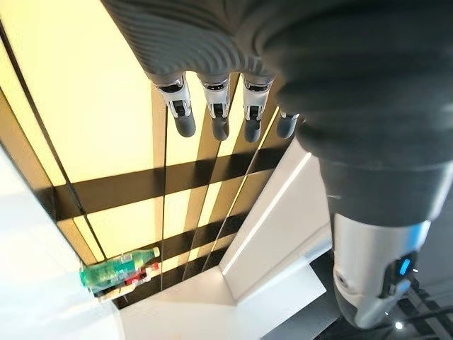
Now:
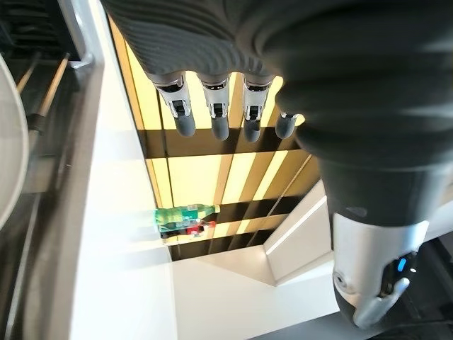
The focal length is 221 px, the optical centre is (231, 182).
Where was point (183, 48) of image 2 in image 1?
on the gripper
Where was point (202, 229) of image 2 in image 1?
[144, 276]
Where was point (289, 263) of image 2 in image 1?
[244, 282]
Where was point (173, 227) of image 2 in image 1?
[108, 284]
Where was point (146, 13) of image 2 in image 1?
on the gripper
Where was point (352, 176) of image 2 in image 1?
on the gripper
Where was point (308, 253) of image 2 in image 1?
[258, 270]
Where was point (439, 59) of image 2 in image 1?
on the gripper
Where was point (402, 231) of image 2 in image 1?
on the gripper
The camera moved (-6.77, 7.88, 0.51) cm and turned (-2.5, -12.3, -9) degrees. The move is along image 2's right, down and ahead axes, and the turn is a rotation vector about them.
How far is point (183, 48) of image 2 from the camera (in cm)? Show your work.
Match in image 1: it moves with the camera, so can't triangulate
Depth ≈ 7.7 cm
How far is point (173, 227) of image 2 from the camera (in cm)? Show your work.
Match in image 1: (108, 284)
Lens distortion: small
With the camera's turn undone = (108, 284) rotated by (2.5, 12.3, 9) degrees = (154, 249)
Parallax in y = 249 - 227 = 22 px
Pixels from centre = 249 - 182 = 67 px
Depth = (focal length * move down - pixels from centre * move ahead) / parallax = (221 * 7.88 - 67 * 0.51) / 22 = (1741.48 - 34.17) / 22 = 1707.31 / 22 = 77.6 cm
